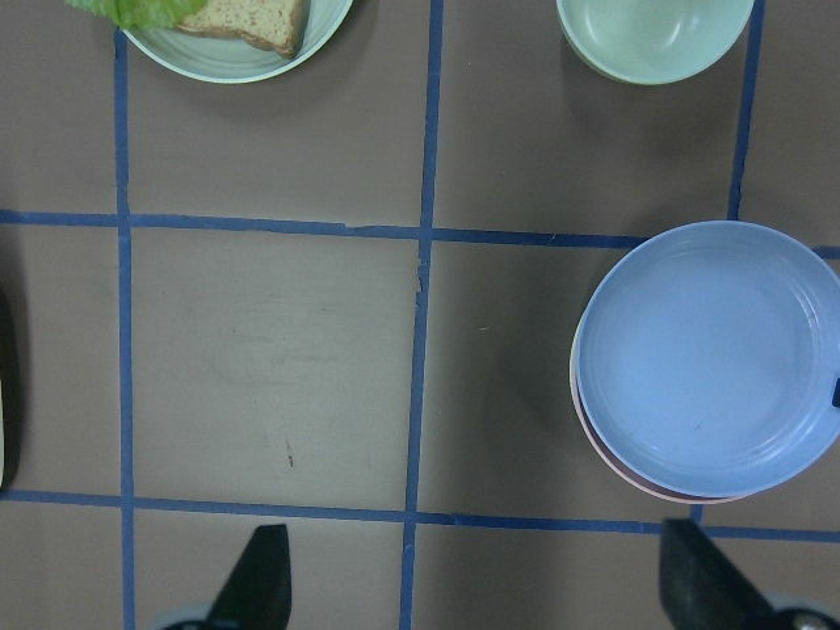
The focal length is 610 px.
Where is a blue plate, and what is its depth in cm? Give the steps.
Pixel: (706, 357)
Endpoints: (707, 222), (707, 496)
Apparent span = 496 - 222 = 274 px
True span ~ 21.2 cm
Depth = focal length * true span / apparent span = 610 * 21.2 / 274 = 47.2 cm
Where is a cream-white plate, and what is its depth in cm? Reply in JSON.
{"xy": [211, 59], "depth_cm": 46.2}
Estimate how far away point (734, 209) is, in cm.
48.4
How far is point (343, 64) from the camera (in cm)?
47.1
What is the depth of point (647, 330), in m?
0.486
